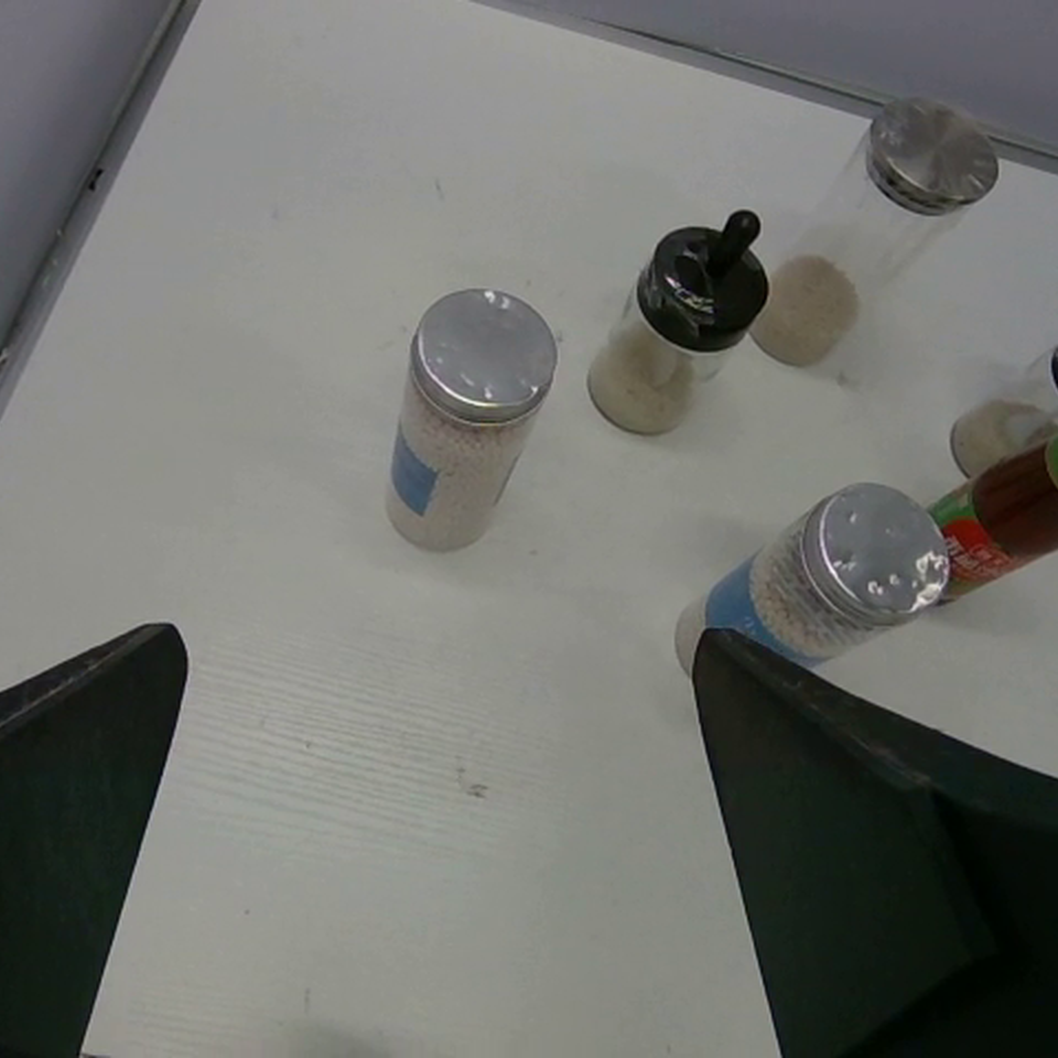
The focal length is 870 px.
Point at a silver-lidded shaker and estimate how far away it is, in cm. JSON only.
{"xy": [860, 567], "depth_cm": 32.5}
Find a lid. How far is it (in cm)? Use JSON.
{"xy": [483, 347], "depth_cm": 33.4}
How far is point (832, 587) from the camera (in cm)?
32.5
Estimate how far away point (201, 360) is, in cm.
47.9
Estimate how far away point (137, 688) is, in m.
0.128
